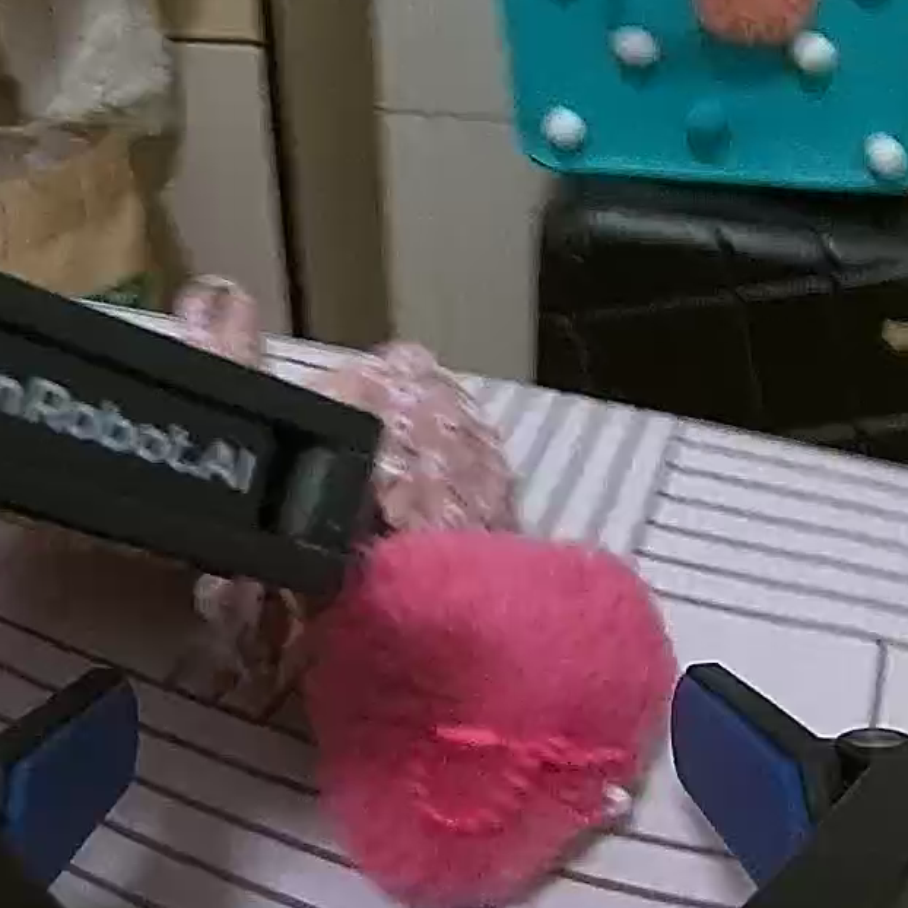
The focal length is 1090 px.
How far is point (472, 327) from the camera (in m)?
1.046
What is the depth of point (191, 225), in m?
1.267
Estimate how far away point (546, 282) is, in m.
0.746
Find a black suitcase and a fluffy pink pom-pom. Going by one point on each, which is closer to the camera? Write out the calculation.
Black suitcase: pixel (854, 323), depth ~ 67.1 cm
Fluffy pink pom-pom: pixel (489, 679), depth ~ 14.7 cm
Depths: 14.7 < 67.1
Closer to the camera: fluffy pink pom-pom
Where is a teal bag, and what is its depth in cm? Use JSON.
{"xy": [683, 27], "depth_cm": 66.0}
